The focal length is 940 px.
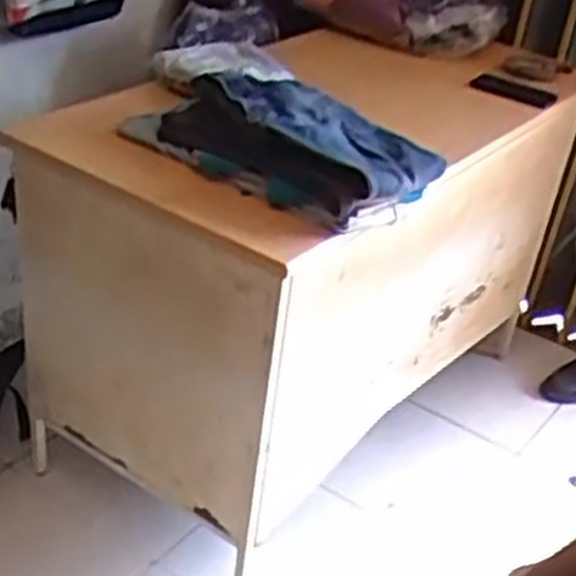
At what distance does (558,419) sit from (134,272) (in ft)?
3.981

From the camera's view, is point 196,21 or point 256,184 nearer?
point 256,184

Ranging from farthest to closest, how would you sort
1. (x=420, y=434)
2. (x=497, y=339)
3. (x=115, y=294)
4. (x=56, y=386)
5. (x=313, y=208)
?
(x=497, y=339)
(x=420, y=434)
(x=56, y=386)
(x=115, y=294)
(x=313, y=208)

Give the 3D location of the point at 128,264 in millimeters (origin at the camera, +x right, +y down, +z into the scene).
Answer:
(-241, -34, 1432)

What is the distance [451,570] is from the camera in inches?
76.89

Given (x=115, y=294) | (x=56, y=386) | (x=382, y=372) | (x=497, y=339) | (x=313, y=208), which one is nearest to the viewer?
(x=313, y=208)

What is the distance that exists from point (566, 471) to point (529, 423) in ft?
0.795

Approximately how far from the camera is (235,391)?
4.838ft

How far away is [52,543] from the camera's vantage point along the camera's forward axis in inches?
67.58

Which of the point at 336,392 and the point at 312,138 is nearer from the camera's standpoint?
the point at 312,138

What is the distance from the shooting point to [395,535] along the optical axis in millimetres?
1915

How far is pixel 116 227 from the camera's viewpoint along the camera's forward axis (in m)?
1.404

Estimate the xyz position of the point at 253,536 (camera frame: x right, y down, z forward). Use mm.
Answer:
(-57, 416, 1544)

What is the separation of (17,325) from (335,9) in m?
0.967

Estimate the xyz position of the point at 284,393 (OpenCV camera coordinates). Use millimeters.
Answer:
(-6, 167, 1471)

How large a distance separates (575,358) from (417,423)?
617mm

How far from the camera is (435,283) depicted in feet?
6.151

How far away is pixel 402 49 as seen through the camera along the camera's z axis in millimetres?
2084

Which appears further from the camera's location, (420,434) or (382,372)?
(420,434)

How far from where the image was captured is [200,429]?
5.117 feet

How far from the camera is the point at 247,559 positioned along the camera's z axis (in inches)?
65.65

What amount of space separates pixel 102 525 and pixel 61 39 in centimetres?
92.6

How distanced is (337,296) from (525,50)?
0.926m
